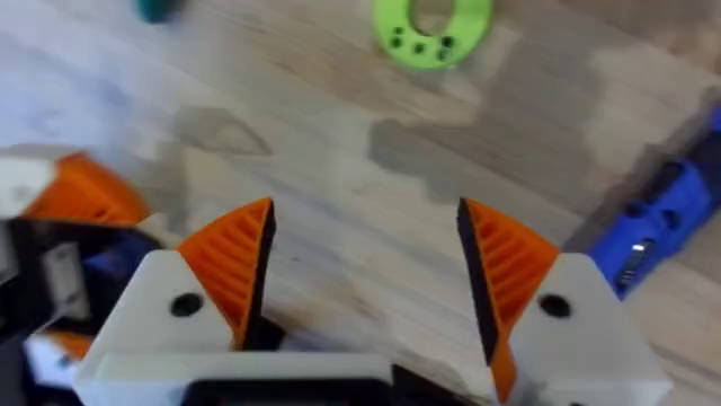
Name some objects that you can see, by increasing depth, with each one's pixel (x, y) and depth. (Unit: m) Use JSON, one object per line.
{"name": "blue plastic tool", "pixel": [685, 193], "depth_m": 0.301}
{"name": "lime green ring", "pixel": [470, 21], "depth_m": 0.306}

